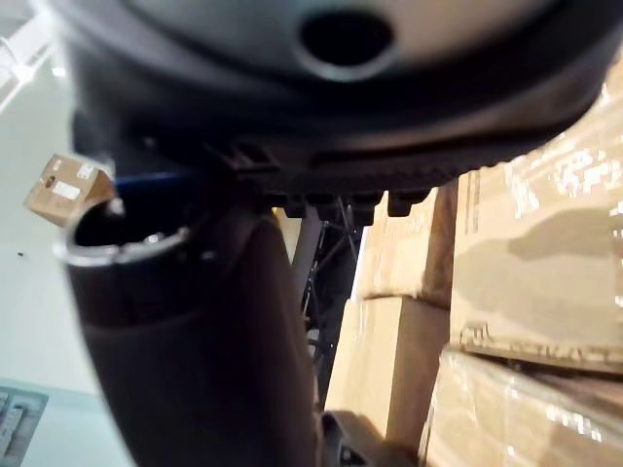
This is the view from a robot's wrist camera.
- The spot at pixel (489, 274) further away than the spot at pixel (567, 244)?
- yes
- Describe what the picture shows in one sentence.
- A dark gripper with a tube-like part fills the middle of the view, with stacked brown cardboard boxes on the right and another box on a pale surface at the left.
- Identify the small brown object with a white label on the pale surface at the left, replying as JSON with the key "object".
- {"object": "cardboard box"}
- Let me know the depth of the spot at pixel (469, 54). Give it in cm.
- Close to 4.6 cm.
- Give me the range from the camera to the spot at pixel (581, 305). Give it in cm.
- The camera is 13.4 cm from the spot at pixel (581, 305).
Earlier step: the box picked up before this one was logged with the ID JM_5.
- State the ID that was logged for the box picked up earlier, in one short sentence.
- The box picked up earlier was logged with the ID JM_5.
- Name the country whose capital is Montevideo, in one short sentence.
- Montevideo is the capital of Uruguay.
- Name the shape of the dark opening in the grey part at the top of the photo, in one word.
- Oval
